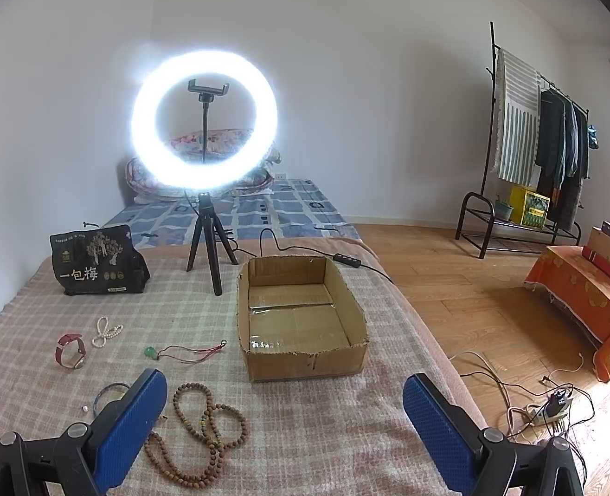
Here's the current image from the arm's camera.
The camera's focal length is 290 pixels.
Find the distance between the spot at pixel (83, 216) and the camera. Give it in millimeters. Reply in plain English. In camera coordinates, the spot at pixel (83, 216) has a depth of 857 mm.
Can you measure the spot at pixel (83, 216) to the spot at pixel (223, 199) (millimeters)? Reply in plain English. From the spot at pixel (83, 216) to the spot at pixel (223, 199) it is 641 mm.
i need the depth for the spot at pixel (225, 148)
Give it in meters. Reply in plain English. From the lens, the spot at pixel (225, 148) is about 1.208 m away.
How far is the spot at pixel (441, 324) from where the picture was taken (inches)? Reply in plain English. Seen from the camera, the spot at pixel (441, 324) lies at a depth of 39.6 in.
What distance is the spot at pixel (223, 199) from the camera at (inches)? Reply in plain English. Looking through the camera, the spot at pixel (223, 199) is about 50.7 in away.
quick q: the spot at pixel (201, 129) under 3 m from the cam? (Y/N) Y
